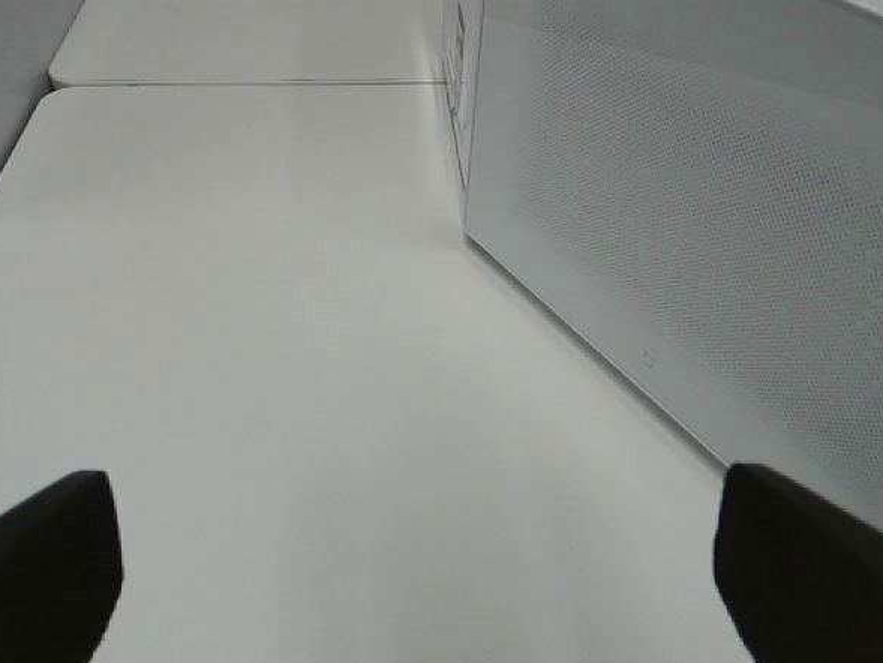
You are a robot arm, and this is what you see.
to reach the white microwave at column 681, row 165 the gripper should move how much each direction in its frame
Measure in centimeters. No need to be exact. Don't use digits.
right: twelve centimetres, up: two centimetres and forward: twenty-three centimetres

